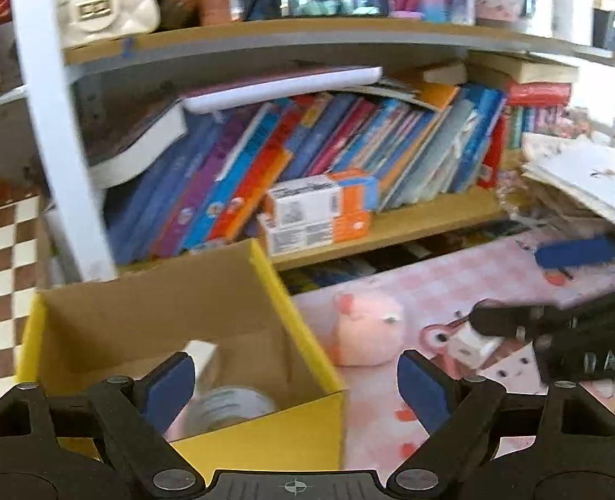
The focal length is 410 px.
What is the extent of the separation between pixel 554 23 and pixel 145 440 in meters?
0.712

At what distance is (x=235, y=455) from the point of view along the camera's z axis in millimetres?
241

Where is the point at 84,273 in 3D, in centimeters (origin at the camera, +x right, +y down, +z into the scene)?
(-24.4, 2.5, 40.7)

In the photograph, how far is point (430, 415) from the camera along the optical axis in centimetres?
10.6

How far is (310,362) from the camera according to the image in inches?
11.47

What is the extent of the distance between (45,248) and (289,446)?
1.186 feet

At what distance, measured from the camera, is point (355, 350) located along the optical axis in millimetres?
397

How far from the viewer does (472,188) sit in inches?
27.40

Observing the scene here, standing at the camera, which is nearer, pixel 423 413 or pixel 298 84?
pixel 423 413

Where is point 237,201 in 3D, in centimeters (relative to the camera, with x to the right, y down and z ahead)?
(-9.2, -6.4, 53.4)

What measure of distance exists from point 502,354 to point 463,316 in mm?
75

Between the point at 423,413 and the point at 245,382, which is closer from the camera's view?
the point at 423,413

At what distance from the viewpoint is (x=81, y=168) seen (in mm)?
358

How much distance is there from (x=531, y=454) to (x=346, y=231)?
49.3 cm

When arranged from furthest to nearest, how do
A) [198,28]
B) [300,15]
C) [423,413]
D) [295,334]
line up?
[300,15] → [198,28] → [295,334] → [423,413]

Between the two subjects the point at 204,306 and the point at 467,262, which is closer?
the point at 204,306

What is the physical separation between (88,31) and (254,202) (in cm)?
29.2

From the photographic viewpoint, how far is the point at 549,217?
0.648m

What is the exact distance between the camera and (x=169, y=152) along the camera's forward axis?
477 mm

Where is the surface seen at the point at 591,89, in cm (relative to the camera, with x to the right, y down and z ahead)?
(61.0, -34.5, 68.3)

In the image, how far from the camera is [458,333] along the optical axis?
41.5cm

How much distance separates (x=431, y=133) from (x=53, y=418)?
616 millimetres

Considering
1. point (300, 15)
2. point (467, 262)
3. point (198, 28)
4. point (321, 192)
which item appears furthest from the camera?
point (467, 262)
